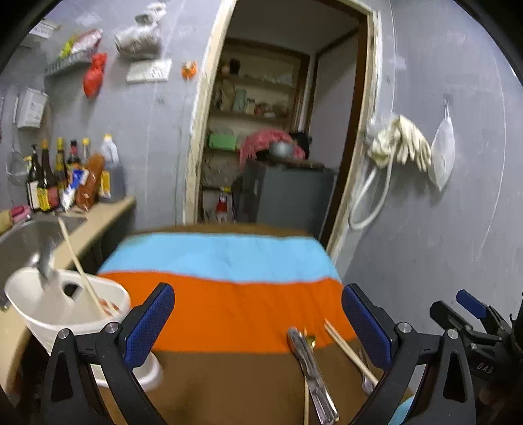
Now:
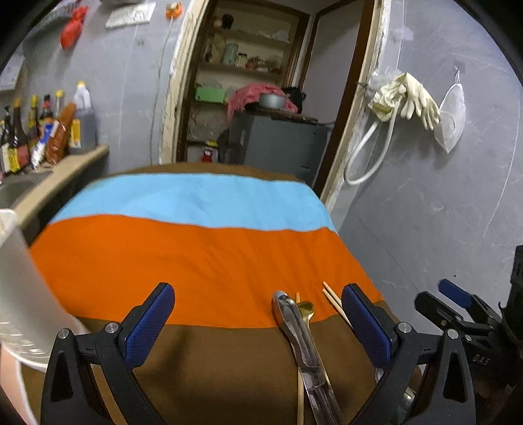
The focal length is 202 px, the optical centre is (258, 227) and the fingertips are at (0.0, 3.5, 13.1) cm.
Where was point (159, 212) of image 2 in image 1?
[197, 270]
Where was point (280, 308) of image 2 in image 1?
[292, 339]
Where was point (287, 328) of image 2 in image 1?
[297, 352]
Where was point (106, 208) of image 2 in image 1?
[151, 265]
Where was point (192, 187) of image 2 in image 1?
[220, 246]
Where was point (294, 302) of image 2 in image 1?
[302, 335]
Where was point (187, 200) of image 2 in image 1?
[217, 258]
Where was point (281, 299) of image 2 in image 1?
[293, 333]
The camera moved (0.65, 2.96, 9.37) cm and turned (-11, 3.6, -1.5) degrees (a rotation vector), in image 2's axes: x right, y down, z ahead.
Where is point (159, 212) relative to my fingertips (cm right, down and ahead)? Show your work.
In image 1: (197, 270)
Lens distortion: too large to triangulate
Estimated depth ~ 27.0 cm
Right of the camera ~ -14.5 cm
Down from the camera ~ -2.3 cm
From the fingertips = (right, down, depth) - fingertips = (-14.5, -2.3, 27.0) - (0.0, 3.5, 13.1) = (-14.5, -5.8, 13.9) cm
Between the fingers? no
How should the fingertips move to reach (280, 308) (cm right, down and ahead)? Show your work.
In image 1: (292, 339)
Lens distortion: too large to triangulate
Estimated depth ~ 18.6 cm
Right of the camera ~ 2.2 cm
Down from the camera ~ 8.0 cm
From the fingertips = (right, down, depth) - fingertips = (2.2, 8.0, 18.6) - (0.0, 3.5, 13.1) = (2.2, 4.5, 5.5) cm
Between the fingers? no
